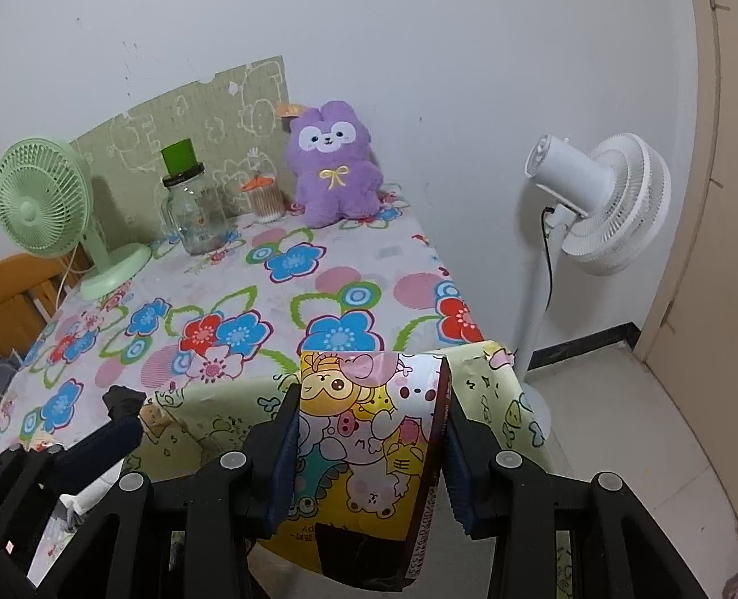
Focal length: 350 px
Give me the depth of the white floor fan at pixel column 599, row 201. [cm] Tell me briefly.
Roughly 50.0 cm from the viewpoint.

closer to camera: the colourful cartoon-animal packet at pixel column 372, row 438 or pixel column 155, row 115? Answer in a sentence.
The colourful cartoon-animal packet at pixel column 372, row 438 sits closer.

How far does the camera sit from pixel column 466, row 494? [cm] Answer in a sentence.
I'd estimate 7.1 cm.

Which object lies further away from the lens, pixel column 294, row 412 or pixel column 643, row 217? Tell me briefly.
Pixel column 643, row 217.

how much deeper in the frame is pixel column 609, row 139 than pixel column 367, row 594
[cm] Tell me briefly.
About 36.6 cm.

